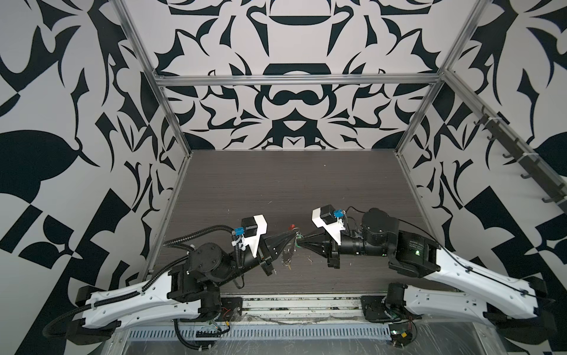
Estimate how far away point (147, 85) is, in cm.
94.4
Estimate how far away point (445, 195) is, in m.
0.933
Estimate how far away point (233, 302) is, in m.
0.759
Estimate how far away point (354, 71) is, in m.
0.953
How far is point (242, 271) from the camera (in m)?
0.492
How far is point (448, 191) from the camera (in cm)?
91.4
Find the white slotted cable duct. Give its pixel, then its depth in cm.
(366, 330), 71.6 cm
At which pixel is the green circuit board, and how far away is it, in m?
(400, 335), 0.711 m
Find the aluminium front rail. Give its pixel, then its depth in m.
(274, 308), 0.759 m
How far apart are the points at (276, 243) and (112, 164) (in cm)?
62.3
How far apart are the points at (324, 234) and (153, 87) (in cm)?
94.0
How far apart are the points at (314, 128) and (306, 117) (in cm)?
8.3
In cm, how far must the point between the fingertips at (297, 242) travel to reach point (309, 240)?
3.7
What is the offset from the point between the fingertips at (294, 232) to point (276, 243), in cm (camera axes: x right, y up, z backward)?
-4.3, -1.7, 3.1
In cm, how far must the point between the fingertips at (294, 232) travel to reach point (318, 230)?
5.8
